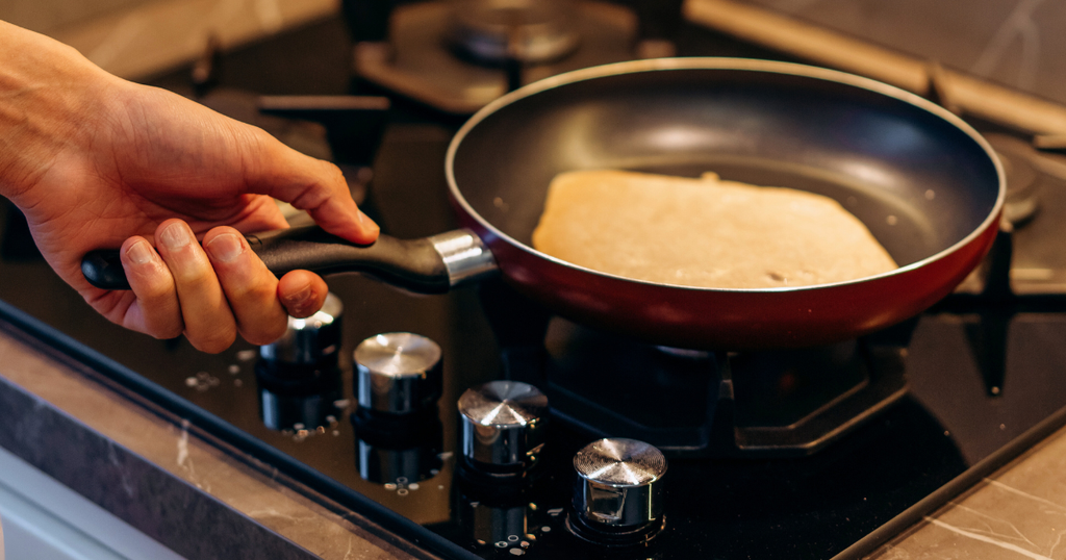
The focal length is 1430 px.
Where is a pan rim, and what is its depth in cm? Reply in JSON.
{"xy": [721, 66], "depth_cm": 73.0}
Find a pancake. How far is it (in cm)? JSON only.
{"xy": [703, 230], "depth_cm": 64.1}
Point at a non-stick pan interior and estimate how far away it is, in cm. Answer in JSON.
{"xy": [739, 144], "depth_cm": 72.9}
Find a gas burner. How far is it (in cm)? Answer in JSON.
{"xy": [712, 390], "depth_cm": 54.2}
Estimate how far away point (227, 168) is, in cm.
55.6
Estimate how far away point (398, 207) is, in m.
0.704
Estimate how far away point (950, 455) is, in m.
0.543
